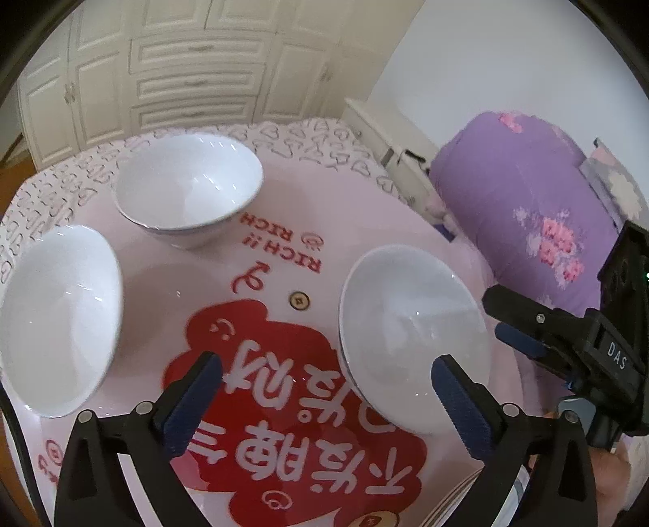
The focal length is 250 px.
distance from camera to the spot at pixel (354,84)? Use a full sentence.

The camera is separated from the spot at pixel (354,84) by 129.3 cm.

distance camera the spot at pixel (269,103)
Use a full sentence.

The distance from the camera to the spot at pixel (269,103) is 125.0 cm.

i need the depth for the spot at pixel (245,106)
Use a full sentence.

The image puts the spot at pixel (245,106) at a depth of 119.7 cm.

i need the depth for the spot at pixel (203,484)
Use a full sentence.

In camera coordinates, the spot at pixel (203,484) has a depth of 11.3 cm.

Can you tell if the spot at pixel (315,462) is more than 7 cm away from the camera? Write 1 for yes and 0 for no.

1

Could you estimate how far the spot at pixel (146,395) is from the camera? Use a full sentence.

From the viewpoint of this photo, the spot at pixel (146,395) is 12.9 cm away.

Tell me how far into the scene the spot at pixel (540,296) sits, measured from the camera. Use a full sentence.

From where the picture was taken, the spot at pixel (540,296) is about 31.6 cm away.

